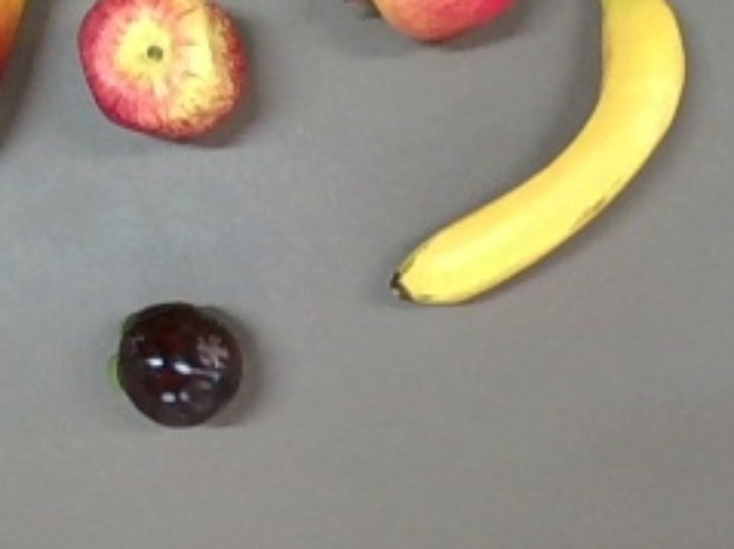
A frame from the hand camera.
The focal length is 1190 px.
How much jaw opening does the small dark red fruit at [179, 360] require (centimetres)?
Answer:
5.8 centimetres.
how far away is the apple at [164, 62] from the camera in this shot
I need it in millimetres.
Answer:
531 millimetres.
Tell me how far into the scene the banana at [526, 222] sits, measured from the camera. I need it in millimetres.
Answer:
558 millimetres.
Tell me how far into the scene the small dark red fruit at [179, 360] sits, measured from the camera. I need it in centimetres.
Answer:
56.4 centimetres.
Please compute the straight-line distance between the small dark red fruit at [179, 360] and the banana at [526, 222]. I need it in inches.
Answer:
6.9 inches.
